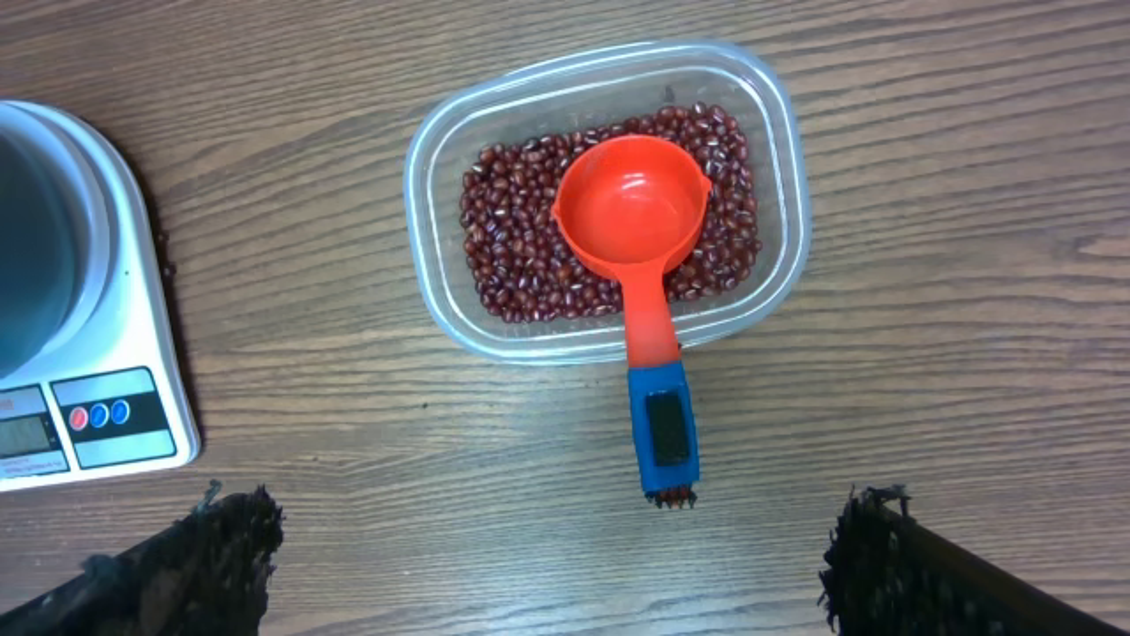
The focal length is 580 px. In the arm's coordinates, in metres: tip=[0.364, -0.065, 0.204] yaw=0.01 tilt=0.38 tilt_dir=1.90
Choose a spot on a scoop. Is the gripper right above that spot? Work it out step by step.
Scoop: pixel (629, 202)
Spot straight below the gripper: (611, 352)
Gap right in the picture ≈ 0.008 m
Gap up in the picture ≈ 0.074 m
Picture right, in the arm's axes = (cos(yaw), sin(yaw)) = (cos(0.01), sin(0.01)) = (1.000, 0.010)
Picture up, in the arm's axes = (-sin(yaw), cos(yaw)) = (-0.010, 1.000)
Move = gap right × picture right + gap up × picture up = 0.008 × (1.000, 0.010) + 0.074 × (-0.010, 1.000) = (0.007, 0.074) m
New position = tip + move = (0.364, -0.065) + (0.007, 0.074) = (0.371, 0.009) m
Distance to move = √(0.007² + 0.074²) = 0.074 m
Lined up (within 0.02 m)? 0.074 ≥ 0.02, so no
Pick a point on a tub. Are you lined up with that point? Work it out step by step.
Tub: pixel (442, 143)
Spot straight below the gripper: (611, 352)
Gap right in the picture ≈ -0.069 m
Gap up in the picture ≈ 0.095 m
Picture right, in the arm's axes = (cos(yaw), sin(yaw)) = (cos(0.01), sin(0.01)) = (1.000, 0.010)
Picture up, in the arm's axes = (-sin(yaw), cos(yaw)) = (-0.010, 1.000)
Move = gap right × picture right + gap up × picture up = -0.069 × (1.000, 0.010) + 0.095 × (-0.010, 1.000) = (-0.070, 0.094) m
New position = tip + move = (0.364, -0.065) + (-0.070, 0.094) = (0.294, 0.029) m
Distance to move = √((-0.070)² + 0.094²) = 0.117 m
Lined up (within 0.02 m)? 0.117 ≥ 0.02, so no
